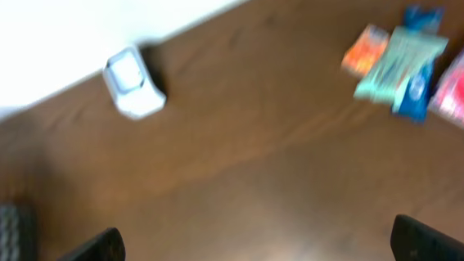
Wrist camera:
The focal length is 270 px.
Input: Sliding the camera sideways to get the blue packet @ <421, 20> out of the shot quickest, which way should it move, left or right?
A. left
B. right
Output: A. left
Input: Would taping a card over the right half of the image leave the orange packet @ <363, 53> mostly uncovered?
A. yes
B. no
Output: B. no
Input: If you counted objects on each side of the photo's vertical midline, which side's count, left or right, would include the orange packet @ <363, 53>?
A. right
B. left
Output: A. right
